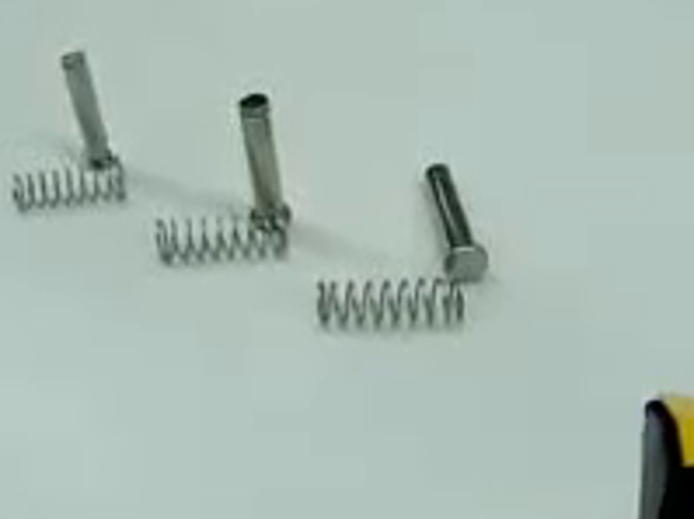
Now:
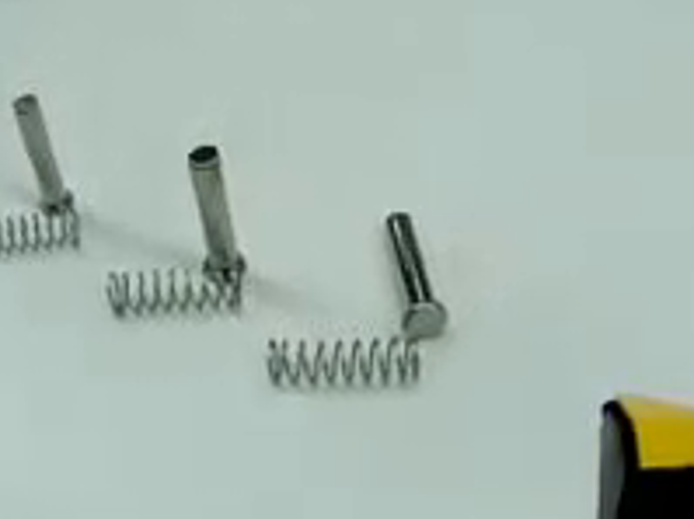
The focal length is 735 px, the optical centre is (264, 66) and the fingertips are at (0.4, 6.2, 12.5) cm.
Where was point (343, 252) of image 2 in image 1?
[385, 201]
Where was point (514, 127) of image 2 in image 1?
[545, 88]
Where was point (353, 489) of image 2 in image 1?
[401, 426]
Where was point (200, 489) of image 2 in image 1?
[249, 428]
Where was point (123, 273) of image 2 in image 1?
[171, 221]
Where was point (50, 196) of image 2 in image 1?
[94, 152]
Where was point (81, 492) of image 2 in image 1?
[129, 434]
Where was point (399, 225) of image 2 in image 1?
[438, 176]
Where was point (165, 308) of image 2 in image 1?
[212, 254]
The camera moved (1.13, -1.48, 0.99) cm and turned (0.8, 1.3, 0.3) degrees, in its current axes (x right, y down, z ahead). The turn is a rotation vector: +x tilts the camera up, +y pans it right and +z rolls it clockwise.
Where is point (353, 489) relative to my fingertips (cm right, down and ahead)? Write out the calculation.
Same point in image 1: (401, 426)
Lens distortion: too large to triangulate
Depth by eye ≈ 19.5 cm
Right of the camera ≈ 2.7 cm
Down from the camera ≈ 12.8 cm
From the fingertips = (right, down, depth) - fingertips = (2.7, 12.8, 19.5) - (0.4, 6.2, 12.5) = (2.3, 6.6, 7.0) cm
Between the fingers? no
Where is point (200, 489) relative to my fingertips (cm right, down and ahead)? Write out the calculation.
Same point in image 1: (249, 428)
Lens distortion: too large to triangulate
Depth by eye ≈ 20.0 cm
Right of the camera ≈ -2.0 cm
Down from the camera ≈ 13.1 cm
From the fingertips = (right, down, depth) - fingertips = (-2.0, 13.1, 20.0) - (0.4, 6.2, 12.5) = (-2.4, 6.9, 7.5) cm
Between the fingers? no
